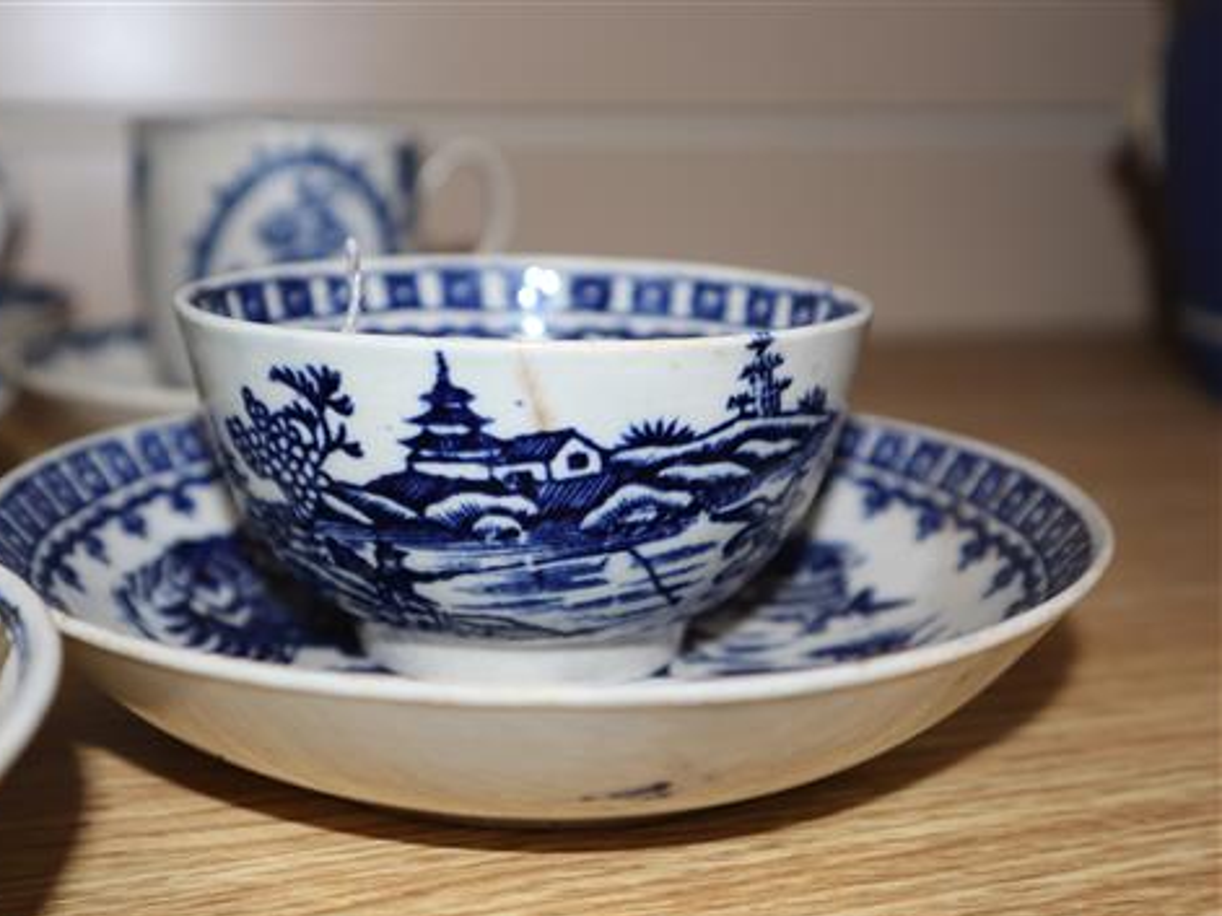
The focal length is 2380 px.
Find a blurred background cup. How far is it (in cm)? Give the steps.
Position in the image: (286, 201)
Endpoints: (133, 227), (507, 164)
Span in the image = sqrt((507 - 133)^2 + (227 - 164)^2) = 379 px
Physical span ≈ 6.9 cm
Distance = focal length * physical span / span in the image = 2380 * 6.9 / 379 = 43.3 cm
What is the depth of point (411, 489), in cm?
27.3
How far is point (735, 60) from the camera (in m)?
0.561
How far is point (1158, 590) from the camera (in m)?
0.365
